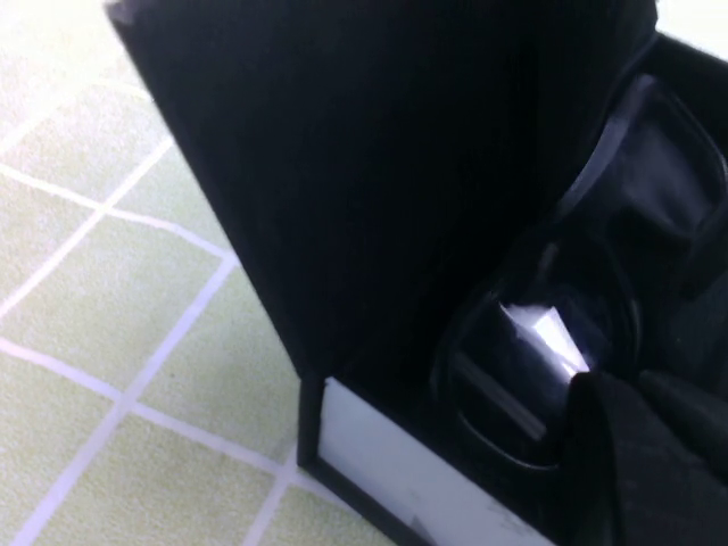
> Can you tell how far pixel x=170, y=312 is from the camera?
around 6.7 in
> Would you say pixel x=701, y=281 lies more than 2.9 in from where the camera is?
yes
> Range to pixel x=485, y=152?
around 5.8 in
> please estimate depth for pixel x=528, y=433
around 5.7 in
